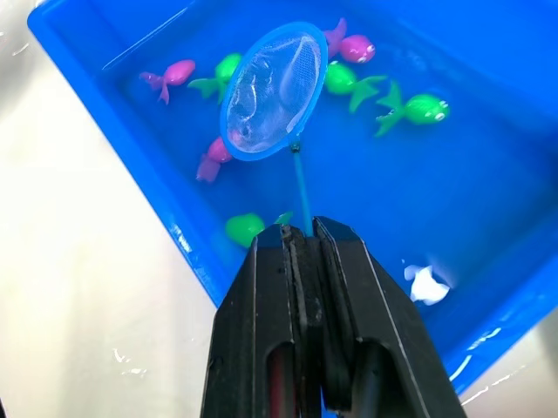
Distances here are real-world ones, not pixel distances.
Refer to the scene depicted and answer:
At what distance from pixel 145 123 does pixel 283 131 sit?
12.3 centimetres

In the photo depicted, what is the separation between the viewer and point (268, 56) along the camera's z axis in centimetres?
19.4

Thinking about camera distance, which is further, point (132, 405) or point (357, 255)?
point (132, 405)

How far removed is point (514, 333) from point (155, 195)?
0.15 metres

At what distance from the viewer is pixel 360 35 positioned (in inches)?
8.87

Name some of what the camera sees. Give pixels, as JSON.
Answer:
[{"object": "net", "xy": [271, 89]}]

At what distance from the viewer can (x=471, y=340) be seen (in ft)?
0.34

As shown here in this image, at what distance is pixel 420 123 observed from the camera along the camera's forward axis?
0.646 feet

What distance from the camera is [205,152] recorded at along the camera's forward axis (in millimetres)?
225

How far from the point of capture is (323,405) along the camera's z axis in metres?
0.06

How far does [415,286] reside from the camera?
6.62 inches

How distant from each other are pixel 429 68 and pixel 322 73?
8.2cm

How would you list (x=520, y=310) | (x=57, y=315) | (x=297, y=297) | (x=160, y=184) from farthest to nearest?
(x=57, y=315) > (x=160, y=184) > (x=520, y=310) > (x=297, y=297)

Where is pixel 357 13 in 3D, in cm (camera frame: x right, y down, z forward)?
(5.4, -13.2, 23.3)

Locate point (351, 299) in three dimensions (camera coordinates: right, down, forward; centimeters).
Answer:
(1.3, 1.6, 6.0)

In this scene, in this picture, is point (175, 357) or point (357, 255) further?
point (175, 357)

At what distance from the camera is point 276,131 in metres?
0.18
